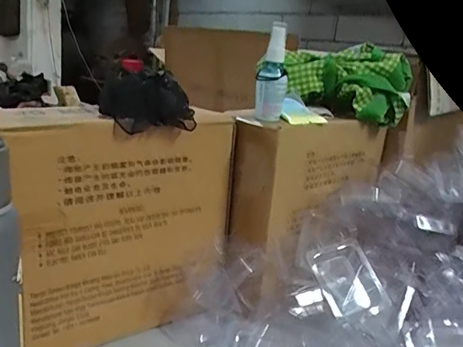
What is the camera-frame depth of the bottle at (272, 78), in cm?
57.7
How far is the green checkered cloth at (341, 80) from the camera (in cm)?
70.6
